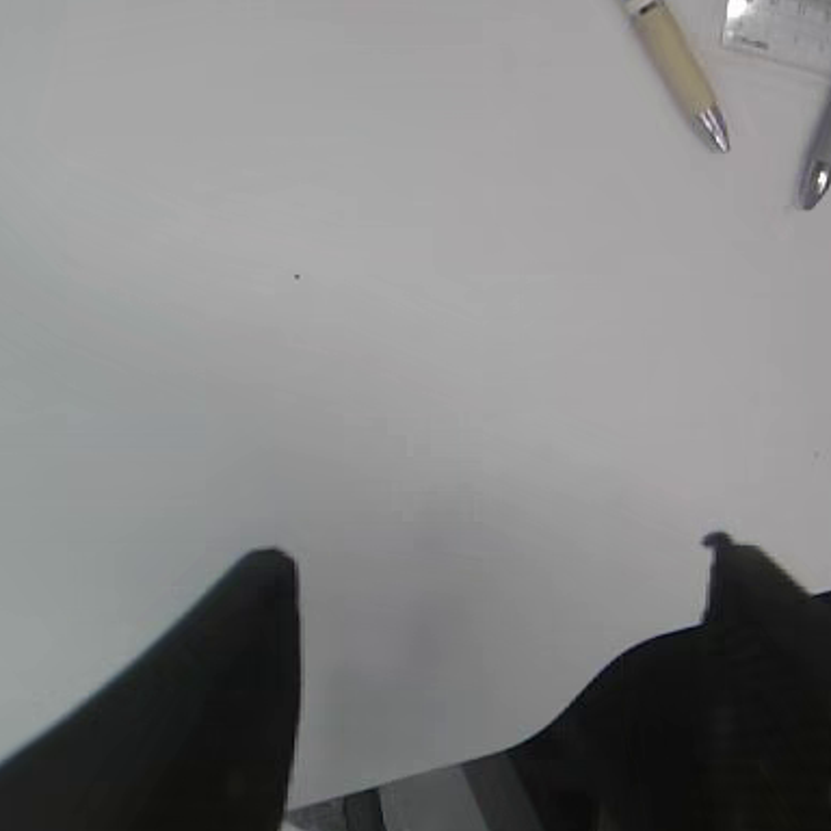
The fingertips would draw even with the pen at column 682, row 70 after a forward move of 26.3 centimeters.
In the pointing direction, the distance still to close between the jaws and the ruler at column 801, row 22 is 28.5 centimeters.
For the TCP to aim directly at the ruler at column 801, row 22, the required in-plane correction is 10.5 centimeters to the right and 4.4 centimeters up.
